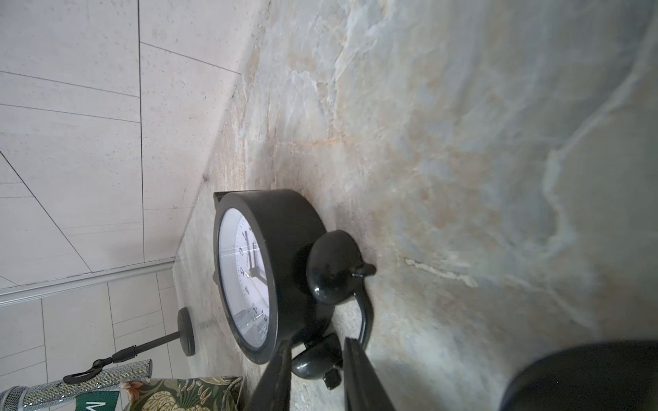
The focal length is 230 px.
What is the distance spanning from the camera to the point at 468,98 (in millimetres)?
79

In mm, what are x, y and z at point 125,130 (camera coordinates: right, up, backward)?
(-230, 94, -272)

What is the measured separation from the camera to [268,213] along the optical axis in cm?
13.2

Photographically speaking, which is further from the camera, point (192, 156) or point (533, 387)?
point (192, 156)

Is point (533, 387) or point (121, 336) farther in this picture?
point (121, 336)

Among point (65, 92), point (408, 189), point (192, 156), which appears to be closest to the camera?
point (408, 189)

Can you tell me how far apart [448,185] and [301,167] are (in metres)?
0.095

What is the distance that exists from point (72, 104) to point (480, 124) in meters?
0.341

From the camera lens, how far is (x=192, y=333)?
57.6 cm

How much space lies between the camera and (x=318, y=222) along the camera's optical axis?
0.142 m

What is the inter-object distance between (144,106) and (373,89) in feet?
0.866

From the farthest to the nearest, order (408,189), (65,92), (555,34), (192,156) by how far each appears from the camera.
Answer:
(192,156) → (65,92) → (408,189) → (555,34)

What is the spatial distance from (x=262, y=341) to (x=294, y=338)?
0.093 ft

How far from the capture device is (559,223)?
0.065m

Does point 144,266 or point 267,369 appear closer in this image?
point 267,369

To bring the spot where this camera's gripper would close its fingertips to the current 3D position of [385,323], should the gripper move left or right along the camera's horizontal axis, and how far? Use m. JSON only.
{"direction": "right", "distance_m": 0.032}

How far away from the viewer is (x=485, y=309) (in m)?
0.081

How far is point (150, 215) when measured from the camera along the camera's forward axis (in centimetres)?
47.5

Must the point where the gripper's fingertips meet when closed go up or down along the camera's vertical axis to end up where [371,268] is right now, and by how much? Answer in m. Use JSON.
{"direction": "up", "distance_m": 0.026}

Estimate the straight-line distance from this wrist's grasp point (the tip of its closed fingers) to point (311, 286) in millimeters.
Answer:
27

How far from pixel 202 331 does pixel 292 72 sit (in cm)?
50.2

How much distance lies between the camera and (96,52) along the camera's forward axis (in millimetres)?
192

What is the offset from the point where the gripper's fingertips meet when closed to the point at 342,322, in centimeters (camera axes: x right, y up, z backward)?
(1.3, -1.0, -4.5)

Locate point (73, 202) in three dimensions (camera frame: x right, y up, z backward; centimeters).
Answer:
(-39.2, 1.9, -36.5)

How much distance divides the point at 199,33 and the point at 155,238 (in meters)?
0.550

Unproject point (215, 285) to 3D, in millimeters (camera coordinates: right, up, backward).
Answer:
(-162, -101, -357)

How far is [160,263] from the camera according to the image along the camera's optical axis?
77.8cm
